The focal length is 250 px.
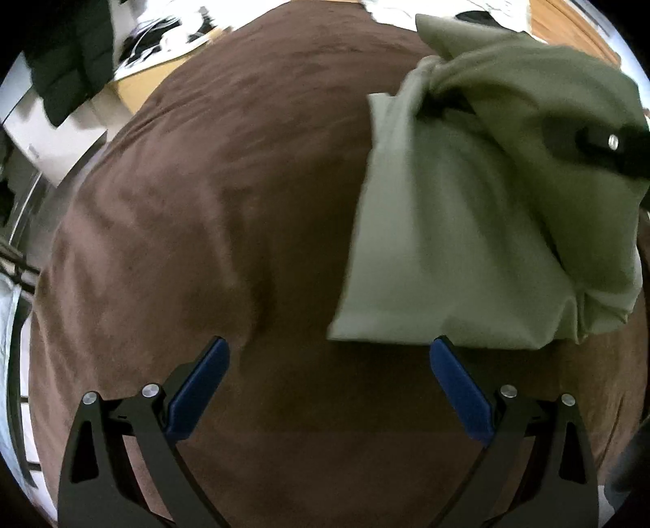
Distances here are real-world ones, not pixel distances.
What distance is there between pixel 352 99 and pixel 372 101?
0.026m

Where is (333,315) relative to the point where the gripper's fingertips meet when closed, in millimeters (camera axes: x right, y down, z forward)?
(4, -8, 15)

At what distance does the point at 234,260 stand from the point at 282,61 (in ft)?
0.967

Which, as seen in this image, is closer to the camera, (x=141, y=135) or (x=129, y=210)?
(x=129, y=210)

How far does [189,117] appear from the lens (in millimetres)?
199

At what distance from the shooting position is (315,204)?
17.0cm

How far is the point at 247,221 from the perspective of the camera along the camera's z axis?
0.161m

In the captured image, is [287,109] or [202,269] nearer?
[202,269]

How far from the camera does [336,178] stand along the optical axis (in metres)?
0.180

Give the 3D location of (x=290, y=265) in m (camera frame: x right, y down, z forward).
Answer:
(-0.022, -0.003, 0.154)

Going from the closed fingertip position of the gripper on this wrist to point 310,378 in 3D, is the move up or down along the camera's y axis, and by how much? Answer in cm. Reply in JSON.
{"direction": "down", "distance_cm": 2.7}

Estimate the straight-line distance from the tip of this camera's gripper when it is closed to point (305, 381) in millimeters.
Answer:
31

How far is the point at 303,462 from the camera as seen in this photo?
0.372ft

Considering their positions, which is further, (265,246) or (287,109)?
(287,109)

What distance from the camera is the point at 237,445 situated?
0.113 metres

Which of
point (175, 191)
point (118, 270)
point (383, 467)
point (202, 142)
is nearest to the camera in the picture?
point (383, 467)

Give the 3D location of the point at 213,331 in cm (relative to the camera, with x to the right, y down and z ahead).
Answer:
(-6.7, 3.6, 13.4)

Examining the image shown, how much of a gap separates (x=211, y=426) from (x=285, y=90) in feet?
1.017

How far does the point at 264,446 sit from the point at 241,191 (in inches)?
6.72

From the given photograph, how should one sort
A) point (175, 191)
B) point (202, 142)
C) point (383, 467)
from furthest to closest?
point (202, 142) > point (175, 191) > point (383, 467)

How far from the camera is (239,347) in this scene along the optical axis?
13.4 cm

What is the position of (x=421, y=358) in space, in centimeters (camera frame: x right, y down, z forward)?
(5.9, 5.4, 13.9)

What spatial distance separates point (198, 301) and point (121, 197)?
0.134m

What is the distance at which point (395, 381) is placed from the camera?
0.134 meters

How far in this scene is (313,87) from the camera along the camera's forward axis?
0.741ft

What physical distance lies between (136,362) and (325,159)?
20.2 cm

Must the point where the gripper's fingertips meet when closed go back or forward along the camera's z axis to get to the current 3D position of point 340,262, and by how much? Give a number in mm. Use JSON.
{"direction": "forward", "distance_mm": 26}
